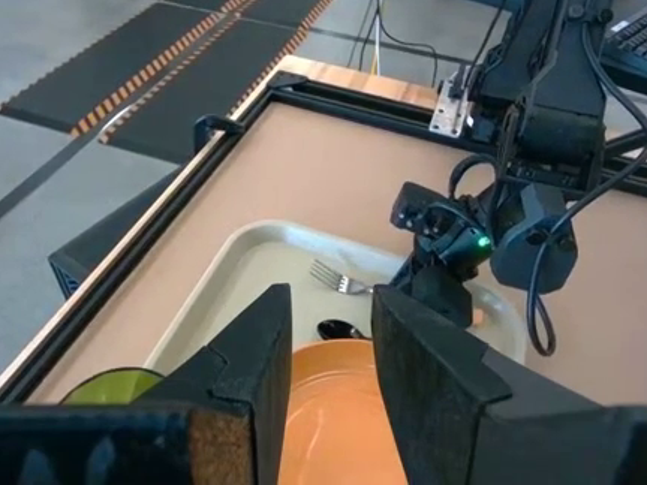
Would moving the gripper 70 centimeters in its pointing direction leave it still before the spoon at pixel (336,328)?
No

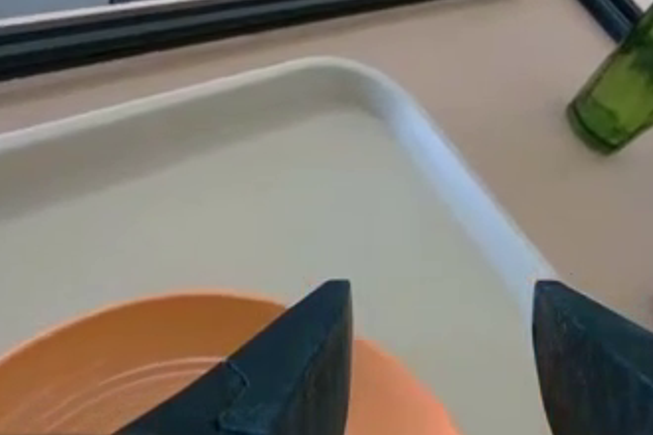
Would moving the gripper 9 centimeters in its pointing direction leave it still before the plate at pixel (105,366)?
Yes

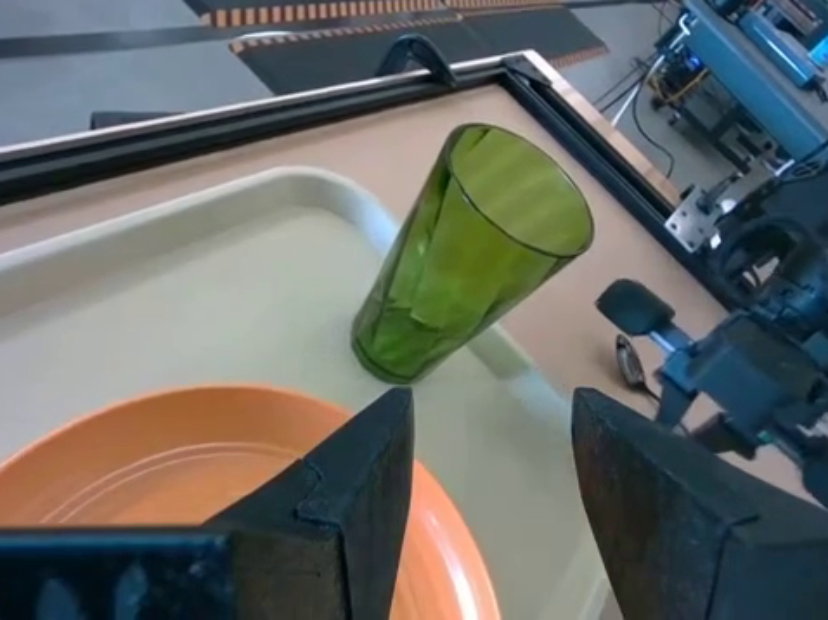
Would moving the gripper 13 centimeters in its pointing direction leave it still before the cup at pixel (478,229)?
Yes

